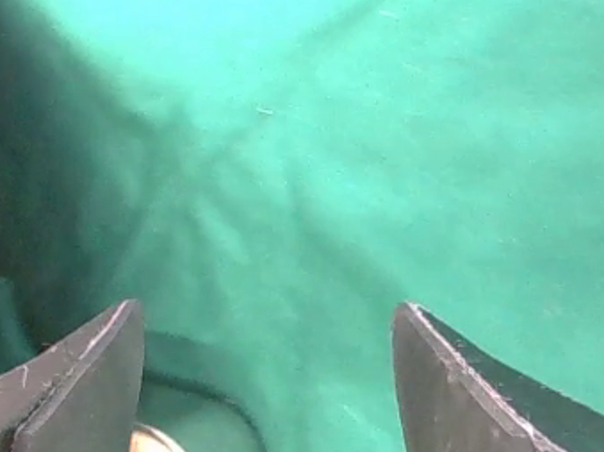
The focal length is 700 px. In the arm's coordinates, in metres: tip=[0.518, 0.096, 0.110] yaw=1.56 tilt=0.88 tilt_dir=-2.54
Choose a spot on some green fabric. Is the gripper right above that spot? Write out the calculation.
Green fabric: pixel (307, 64)
Going straight down, the gripper lands at: (435, 244)
Gap right in the image ≈ -0.047 m
Gap up in the image ≈ 0.057 m
Image right, in the arm's axes = (cos(yaw), sin(yaw)) = (cos(1.56), sin(1.56)) = (0.011, 1.000)
Image up, in the arm's axes = (-sin(yaw), cos(yaw)) = (-1.000, 0.011)
Move = gap right * image right + gap up * image up = -0.047 * (0.011, 1.000) + 0.057 * (-1.000, 0.011) = (-0.058, -0.046) m
New position = tip + move = (0.518, 0.096) + (-0.058, -0.046) = (0.460, 0.050) m
Length of the move = sqrt((-0.058)^2 + (-0.046)^2) = 0.074 m
Lined up (within 0.02 m)? 0.074 >= 0.02, so no
